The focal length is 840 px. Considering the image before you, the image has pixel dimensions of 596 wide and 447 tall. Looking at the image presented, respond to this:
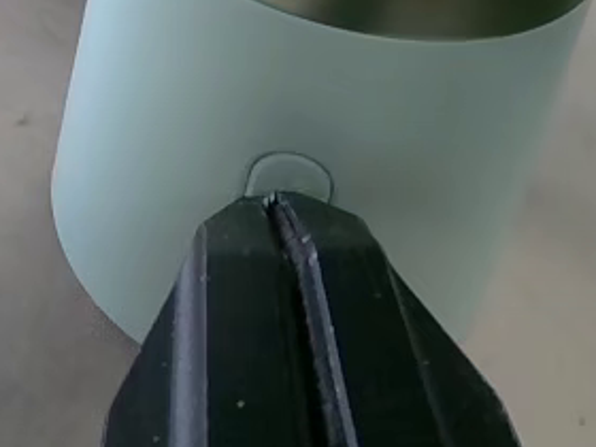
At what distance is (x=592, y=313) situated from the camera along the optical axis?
154 millimetres

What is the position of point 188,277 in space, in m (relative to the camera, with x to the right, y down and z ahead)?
(-0.011, 0.005, 0.082)

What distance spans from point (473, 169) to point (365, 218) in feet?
0.05

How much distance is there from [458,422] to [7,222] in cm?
9.4

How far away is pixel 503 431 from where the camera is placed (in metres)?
0.07

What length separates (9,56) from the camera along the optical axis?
6.39 inches

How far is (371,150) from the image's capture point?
9.9 centimetres

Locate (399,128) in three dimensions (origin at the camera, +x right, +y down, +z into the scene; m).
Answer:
(0.012, -0.011, 0.098)

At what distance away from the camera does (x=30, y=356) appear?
12.1 centimetres

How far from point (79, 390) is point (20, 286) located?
0.02 metres

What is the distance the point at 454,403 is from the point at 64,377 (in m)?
0.07

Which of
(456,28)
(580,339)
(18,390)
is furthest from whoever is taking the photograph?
(580,339)

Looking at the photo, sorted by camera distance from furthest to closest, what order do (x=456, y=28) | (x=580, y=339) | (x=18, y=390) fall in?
(x=580, y=339) > (x=18, y=390) > (x=456, y=28)

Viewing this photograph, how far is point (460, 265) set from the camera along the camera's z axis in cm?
12.1

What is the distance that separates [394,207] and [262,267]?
1.10 inches

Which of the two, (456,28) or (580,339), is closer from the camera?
(456,28)

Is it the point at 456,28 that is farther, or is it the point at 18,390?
the point at 18,390

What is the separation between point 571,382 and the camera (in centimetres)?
14.2

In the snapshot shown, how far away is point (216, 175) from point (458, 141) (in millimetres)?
30

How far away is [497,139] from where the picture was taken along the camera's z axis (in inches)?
4.17

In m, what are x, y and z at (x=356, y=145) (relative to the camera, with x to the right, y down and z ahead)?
(0.007, -0.009, 0.099)

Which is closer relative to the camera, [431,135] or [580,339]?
[431,135]

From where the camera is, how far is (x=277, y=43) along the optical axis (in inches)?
3.63
